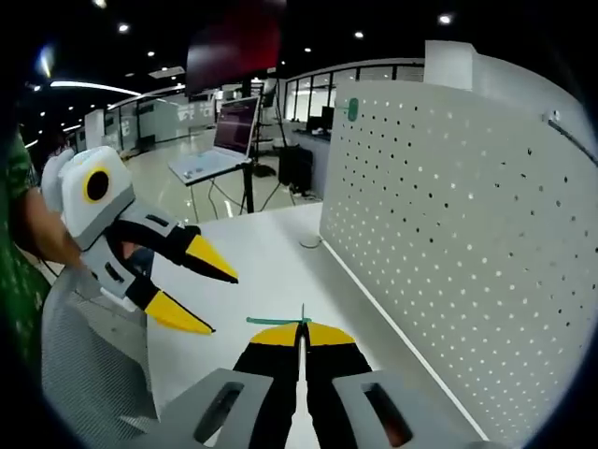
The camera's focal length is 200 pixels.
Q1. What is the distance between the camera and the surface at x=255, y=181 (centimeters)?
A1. 294.8 cm.

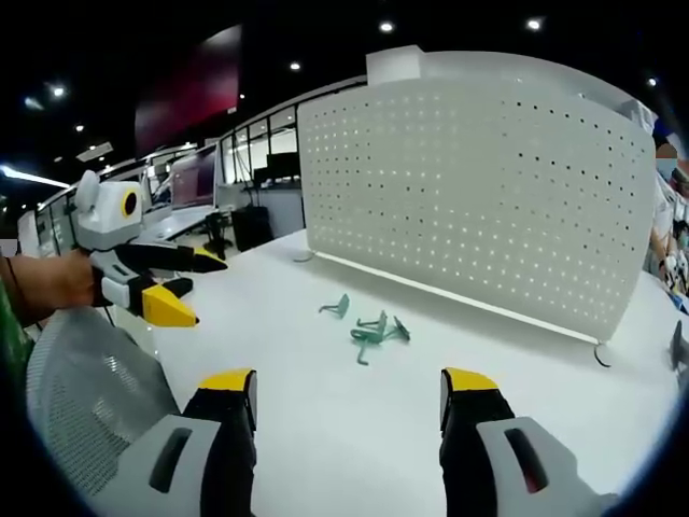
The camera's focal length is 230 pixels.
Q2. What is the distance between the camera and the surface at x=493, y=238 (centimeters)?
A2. 29.1 cm.

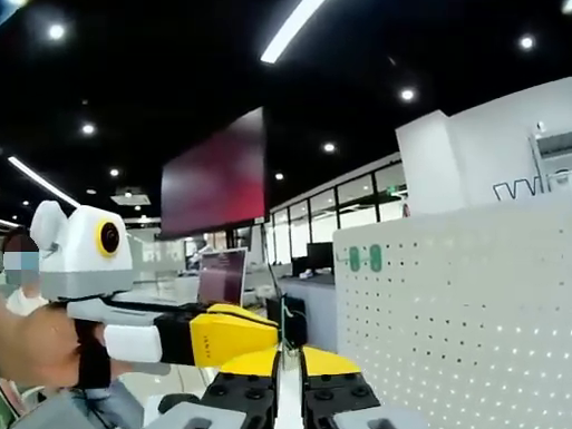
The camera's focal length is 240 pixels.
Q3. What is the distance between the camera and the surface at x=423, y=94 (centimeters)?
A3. 239.2 cm.

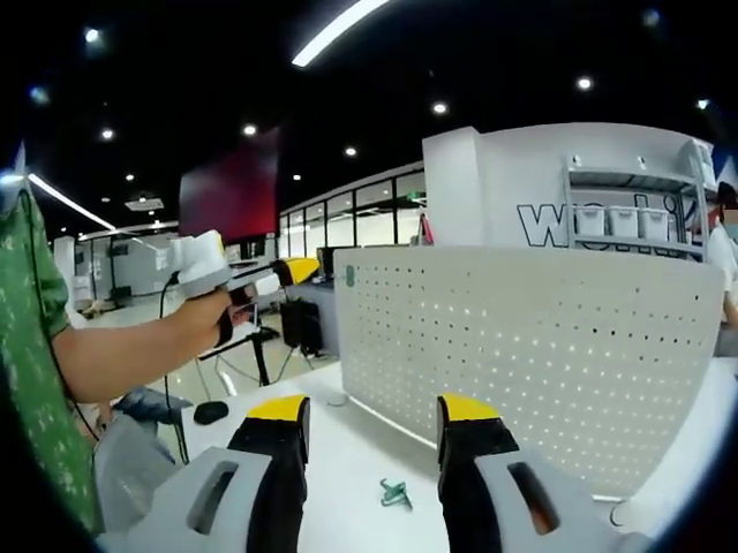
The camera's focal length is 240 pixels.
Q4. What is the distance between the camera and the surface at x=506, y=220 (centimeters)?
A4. 234.0 cm.

